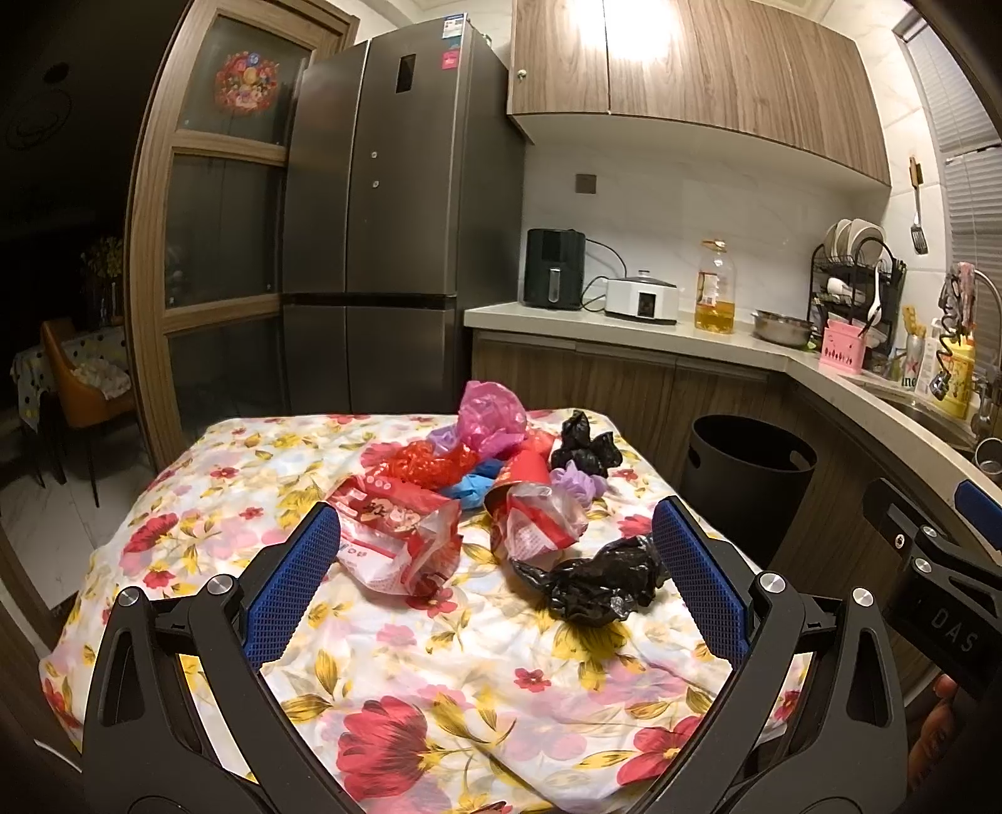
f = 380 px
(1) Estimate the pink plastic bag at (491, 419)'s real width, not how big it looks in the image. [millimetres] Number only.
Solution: 86
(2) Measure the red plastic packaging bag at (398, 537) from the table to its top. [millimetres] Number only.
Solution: 84
